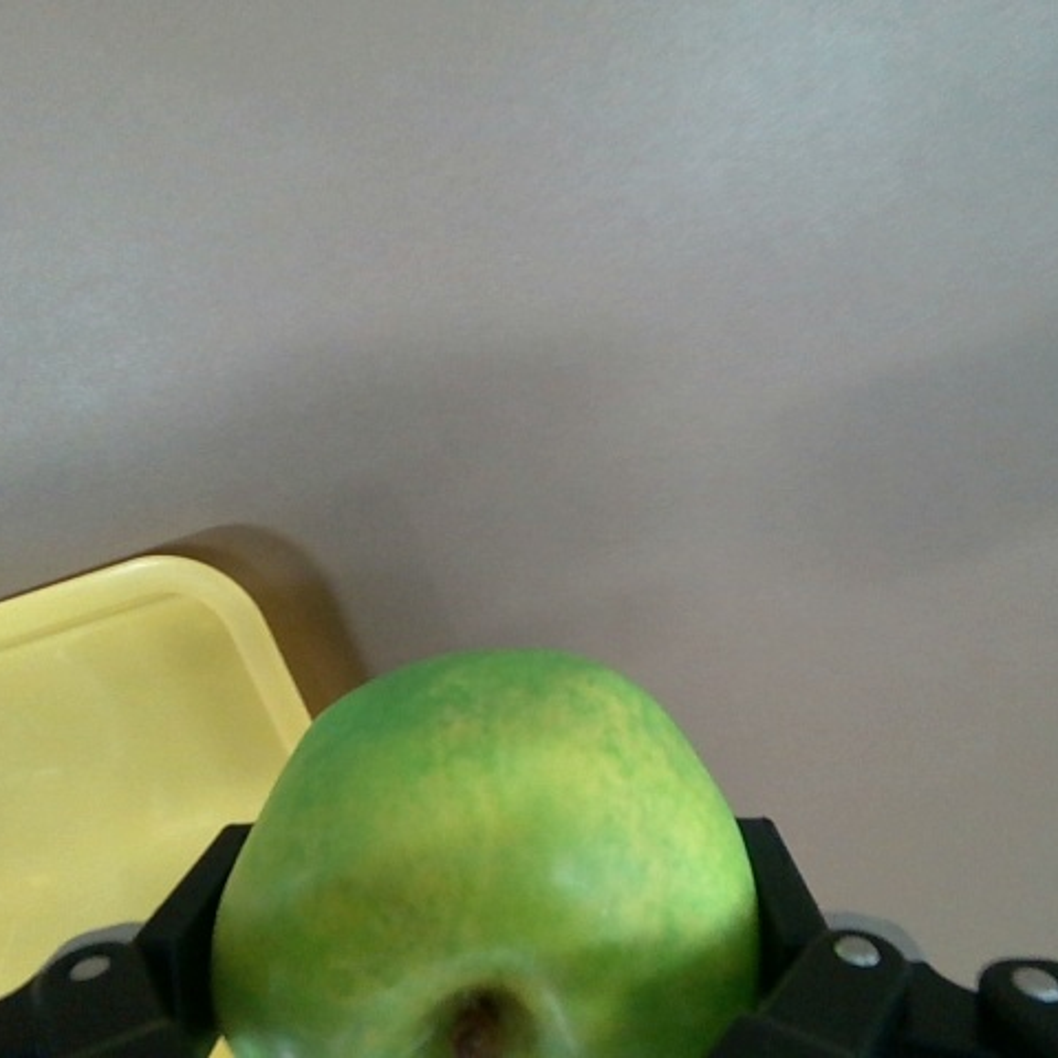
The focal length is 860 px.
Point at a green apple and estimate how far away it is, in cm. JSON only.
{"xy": [494, 865], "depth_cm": 10.5}
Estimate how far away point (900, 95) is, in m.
0.28
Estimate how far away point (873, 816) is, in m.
0.37
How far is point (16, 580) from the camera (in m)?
0.34
